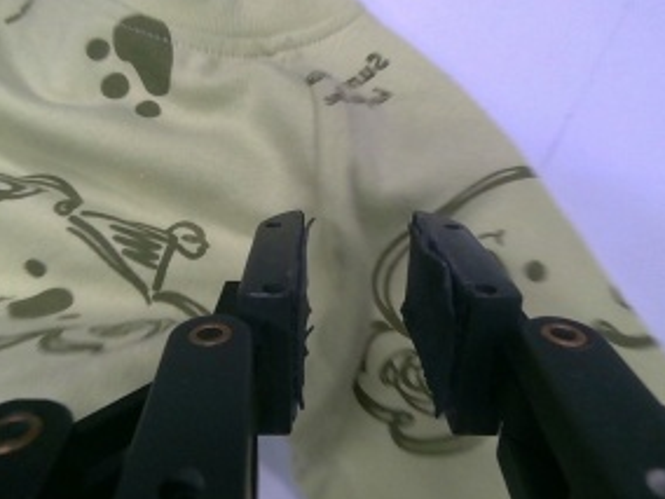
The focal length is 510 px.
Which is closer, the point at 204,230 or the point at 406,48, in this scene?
the point at 204,230

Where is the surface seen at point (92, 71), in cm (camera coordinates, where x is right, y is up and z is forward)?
(-7.6, 5.6, 15.8)

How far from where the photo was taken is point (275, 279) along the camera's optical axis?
0.082 m

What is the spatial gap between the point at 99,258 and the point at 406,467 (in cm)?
8.9

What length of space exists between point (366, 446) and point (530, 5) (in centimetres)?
15.1

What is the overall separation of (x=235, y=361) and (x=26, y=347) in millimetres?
77

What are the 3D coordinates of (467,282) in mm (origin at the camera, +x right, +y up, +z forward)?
(21, -5, 81)

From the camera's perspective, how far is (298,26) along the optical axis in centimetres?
16.5

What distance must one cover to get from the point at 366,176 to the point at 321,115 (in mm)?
25

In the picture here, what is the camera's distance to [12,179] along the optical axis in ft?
0.461

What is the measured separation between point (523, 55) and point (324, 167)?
0.080m

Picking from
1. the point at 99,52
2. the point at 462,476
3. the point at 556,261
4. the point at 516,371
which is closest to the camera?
the point at 516,371

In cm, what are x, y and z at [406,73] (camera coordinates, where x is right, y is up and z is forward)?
(2.3, 5.5, 16.0)

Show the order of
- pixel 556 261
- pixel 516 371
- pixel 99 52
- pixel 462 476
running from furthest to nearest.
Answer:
1. pixel 99 52
2. pixel 556 261
3. pixel 462 476
4. pixel 516 371

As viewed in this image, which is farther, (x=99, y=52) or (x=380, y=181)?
(x=99, y=52)

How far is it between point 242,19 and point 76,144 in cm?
6.6

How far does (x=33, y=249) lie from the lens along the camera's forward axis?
129mm

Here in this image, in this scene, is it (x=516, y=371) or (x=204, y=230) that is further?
(x=204, y=230)

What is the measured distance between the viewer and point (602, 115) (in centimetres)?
15.9

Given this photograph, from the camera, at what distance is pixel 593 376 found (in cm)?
6.5

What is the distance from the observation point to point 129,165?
141mm

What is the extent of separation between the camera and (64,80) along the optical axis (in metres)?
0.157

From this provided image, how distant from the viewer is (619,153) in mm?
155
